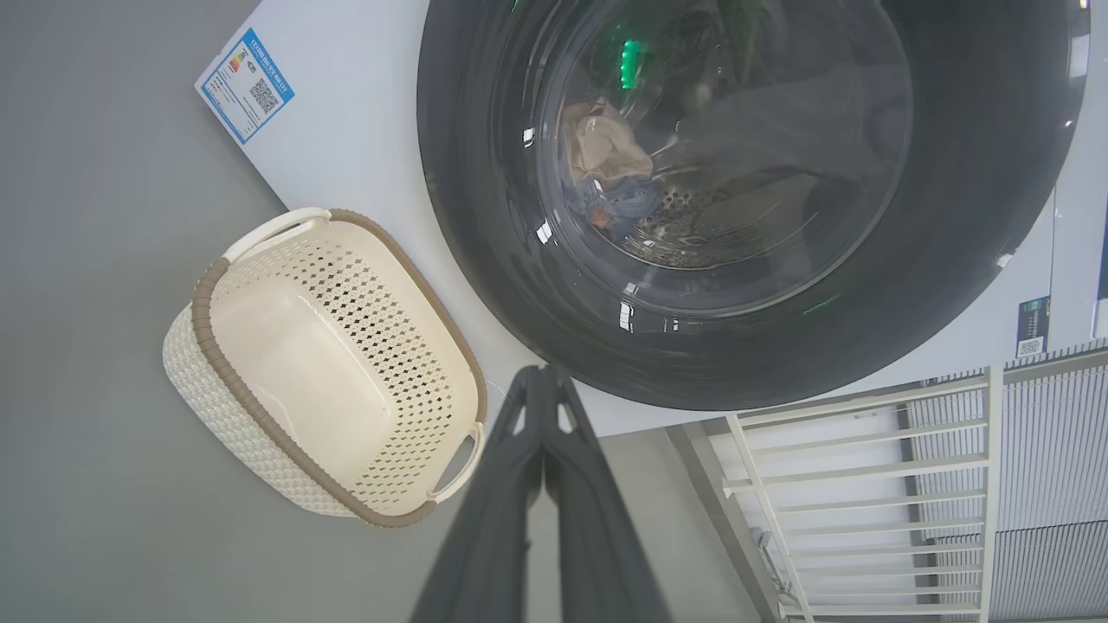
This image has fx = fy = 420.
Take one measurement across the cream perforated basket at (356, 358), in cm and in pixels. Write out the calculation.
Actual size ≈ 23.0 cm
Endpoints: (235, 455), (434, 296)
Size in pixels = sqrt((434 - 235)^2 + (455 - 296)^2) = 255 px
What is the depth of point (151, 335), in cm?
34.6
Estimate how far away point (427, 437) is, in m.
0.49
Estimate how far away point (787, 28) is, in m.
0.29
